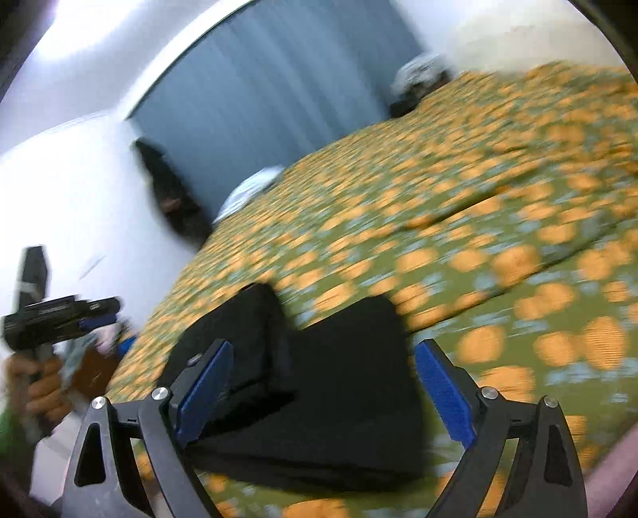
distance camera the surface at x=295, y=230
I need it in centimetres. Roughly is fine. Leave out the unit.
58
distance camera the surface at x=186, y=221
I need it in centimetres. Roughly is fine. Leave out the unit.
235
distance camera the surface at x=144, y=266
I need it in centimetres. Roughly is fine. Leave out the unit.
196
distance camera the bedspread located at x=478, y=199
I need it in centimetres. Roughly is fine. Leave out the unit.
32
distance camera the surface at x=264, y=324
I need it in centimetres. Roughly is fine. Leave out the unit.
27
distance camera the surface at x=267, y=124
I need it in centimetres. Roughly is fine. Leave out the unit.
211
